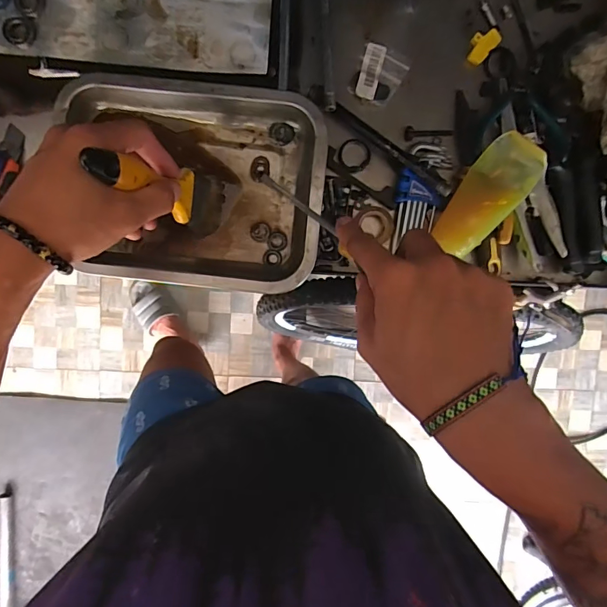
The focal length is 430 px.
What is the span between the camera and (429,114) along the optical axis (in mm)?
450

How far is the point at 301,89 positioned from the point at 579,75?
28.5cm

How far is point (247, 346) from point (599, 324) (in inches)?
44.62

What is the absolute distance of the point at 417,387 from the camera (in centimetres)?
23.9

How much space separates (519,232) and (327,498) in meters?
0.331

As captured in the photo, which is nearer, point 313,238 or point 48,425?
point 313,238

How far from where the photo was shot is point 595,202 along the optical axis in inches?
17.72

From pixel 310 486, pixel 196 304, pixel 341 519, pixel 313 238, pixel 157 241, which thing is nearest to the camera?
pixel 341 519

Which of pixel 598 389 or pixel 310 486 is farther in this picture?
pixel 598 389

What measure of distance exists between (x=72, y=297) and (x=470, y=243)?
4.187 feet

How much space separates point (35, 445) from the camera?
4.598ft

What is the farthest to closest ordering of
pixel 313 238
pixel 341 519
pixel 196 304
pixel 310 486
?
pixel 196 304 > pixel 313 238 > pixel 310 486 > pixel 341 519

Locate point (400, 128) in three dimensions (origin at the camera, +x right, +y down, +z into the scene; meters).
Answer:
(0.102, -0.184, 0.451)

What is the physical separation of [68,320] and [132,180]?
4.029 feet

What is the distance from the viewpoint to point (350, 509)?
302mm

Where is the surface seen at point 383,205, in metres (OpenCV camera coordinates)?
(0.086, -0.105, 0.459)

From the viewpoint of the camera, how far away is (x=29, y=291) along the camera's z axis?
277 mm

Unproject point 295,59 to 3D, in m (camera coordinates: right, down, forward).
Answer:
(-0.008, -0.249, 0.438)

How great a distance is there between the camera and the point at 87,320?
4.495 ft

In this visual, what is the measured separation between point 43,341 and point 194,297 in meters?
0.502

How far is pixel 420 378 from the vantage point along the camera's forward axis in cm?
23.7

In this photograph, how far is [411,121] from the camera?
450mm

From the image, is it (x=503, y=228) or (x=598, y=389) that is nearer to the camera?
(x=503, y=228)
